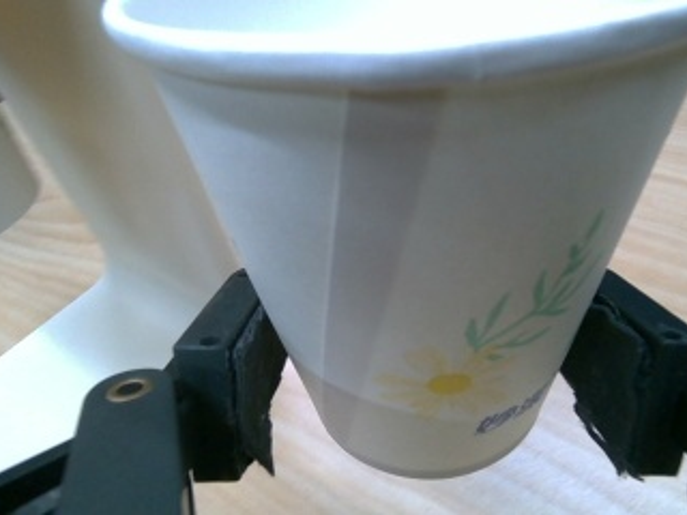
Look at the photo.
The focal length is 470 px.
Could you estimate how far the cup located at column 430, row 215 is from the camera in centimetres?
4.4 centimeters
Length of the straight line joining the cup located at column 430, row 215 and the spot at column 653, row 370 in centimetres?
4.8 centimeters
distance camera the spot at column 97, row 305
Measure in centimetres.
24.1 centimeters
